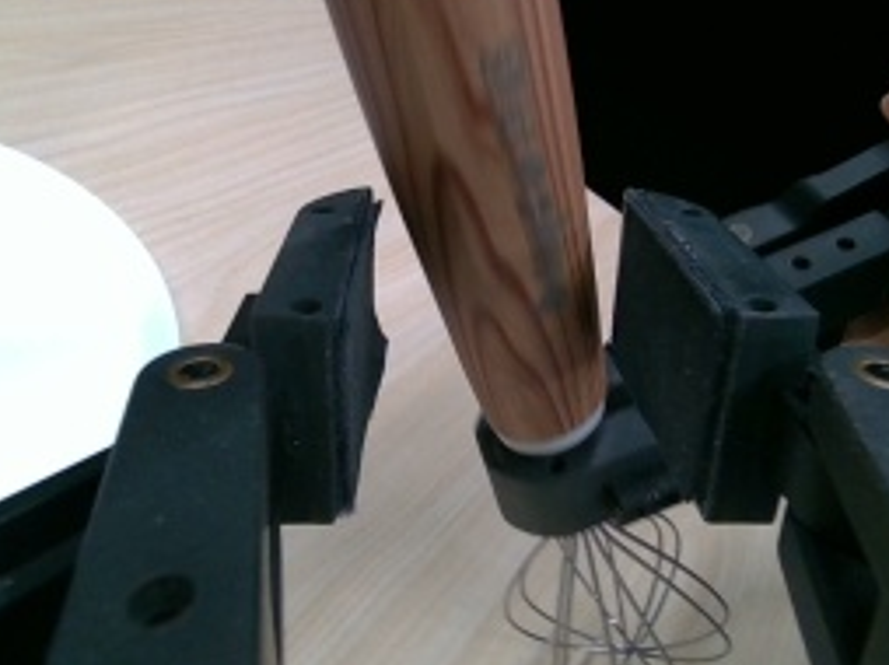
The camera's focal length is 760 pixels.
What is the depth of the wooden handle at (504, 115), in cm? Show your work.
True size ≈ 2.4 cm
Opposite edges: (379, 155), (573, 94)
Size in the image = sqrt((573 - 379)^2 + (155 - 94)^2) = 203 px
Depth = focal length * true size / size in the image = 760 * 2.4 / 203 = 9.0 cm
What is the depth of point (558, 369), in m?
0.124
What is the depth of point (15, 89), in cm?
33.7
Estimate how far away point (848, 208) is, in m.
0.162
